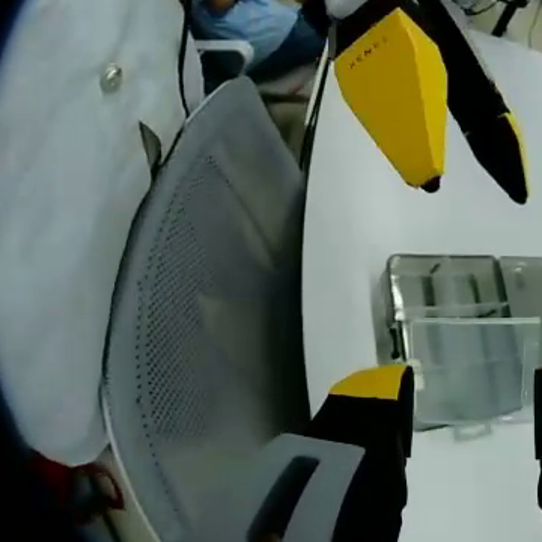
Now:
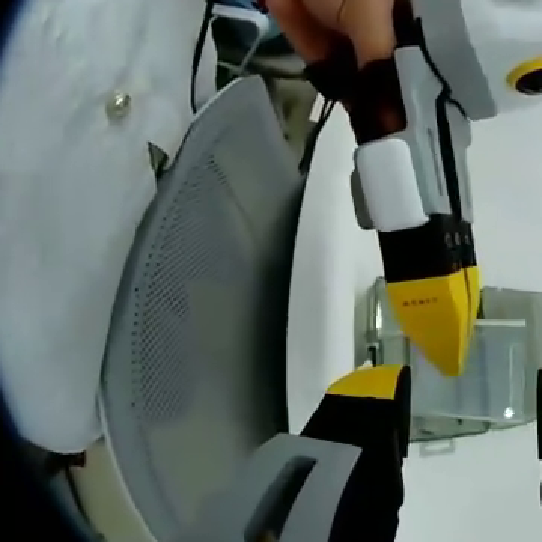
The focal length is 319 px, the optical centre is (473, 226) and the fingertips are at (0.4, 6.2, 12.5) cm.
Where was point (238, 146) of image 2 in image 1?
[235, 145]
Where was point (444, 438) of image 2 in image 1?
[478, 421]
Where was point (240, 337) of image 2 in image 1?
[254, 337]
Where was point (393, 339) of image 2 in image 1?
[413, 322]
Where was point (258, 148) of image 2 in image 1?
[256, 146]
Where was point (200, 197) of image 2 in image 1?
[201, 193]
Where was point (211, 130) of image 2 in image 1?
[205, 129]
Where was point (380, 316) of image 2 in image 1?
[397, 296]
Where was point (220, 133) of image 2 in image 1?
[215, 131]
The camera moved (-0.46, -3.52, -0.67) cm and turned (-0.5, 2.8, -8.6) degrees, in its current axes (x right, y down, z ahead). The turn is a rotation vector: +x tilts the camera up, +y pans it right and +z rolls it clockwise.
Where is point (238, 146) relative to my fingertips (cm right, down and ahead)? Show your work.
Same point in image 1: (235, 145)
Lens distortion: too large to triangulate
Depth by eye ~ 20.2 cm
Right of the camera ~ -19.1 cm
Down from the camera ~ -6.5 cm
Offset = (right, down, depth) - fingertips = (-19.1, -6.5, 20.2) - (0.4, 6.2, 12.5) = (-19.5, -12.7, 7.7) cm
Would the fingertips close on that exact spot? no
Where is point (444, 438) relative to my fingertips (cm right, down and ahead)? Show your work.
Same point in image 1: (478, 421)
Lens distortion: too large to triangulate
Depth by eye ~ 25.3 cm
Right of the camera ~ -2.7 cm
Down from the camera ~ 20.2 cm
Offset = (right, down, depth) - fingertips = (-2.7, 20.2, 25.3) - (0.4, 6.2, 12.5) = (-3.1, 14.0, 12.8) cm
Would the fingertips close on that exact spot? no
